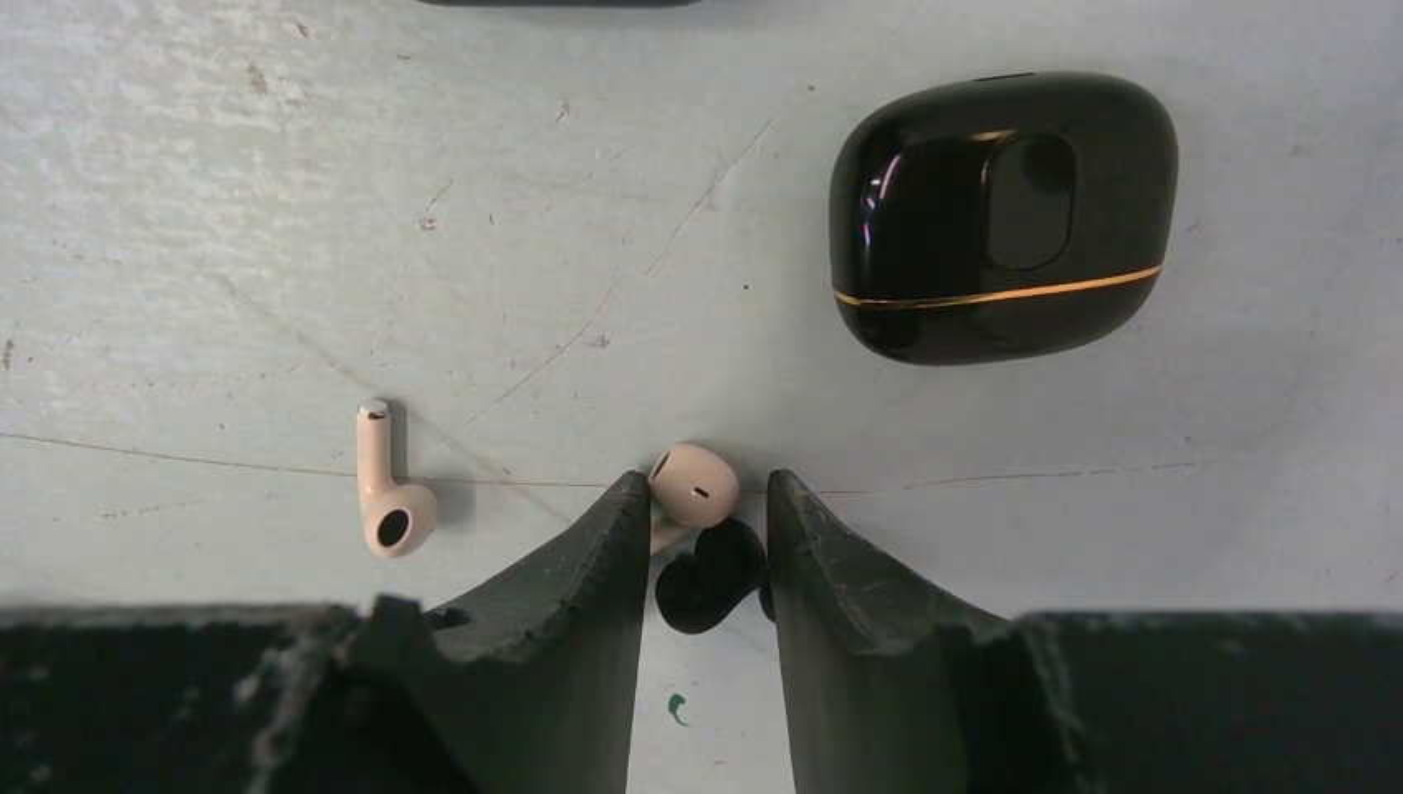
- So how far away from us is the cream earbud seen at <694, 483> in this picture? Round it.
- 6 in
